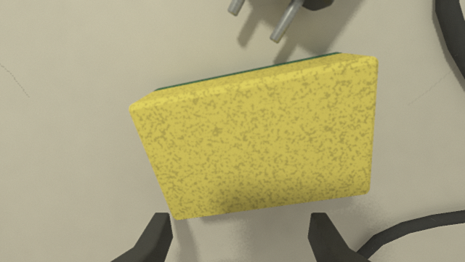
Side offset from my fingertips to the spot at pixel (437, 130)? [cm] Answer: 10.2 cm right
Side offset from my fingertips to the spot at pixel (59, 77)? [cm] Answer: 8.8 cm left
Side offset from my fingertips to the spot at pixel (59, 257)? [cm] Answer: 13.2 cm left
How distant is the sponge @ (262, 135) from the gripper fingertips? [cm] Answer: about 6.3 cm
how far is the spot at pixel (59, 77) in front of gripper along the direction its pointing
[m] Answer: about 0.013 m
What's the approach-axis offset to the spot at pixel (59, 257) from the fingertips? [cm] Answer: about 1.8 cm
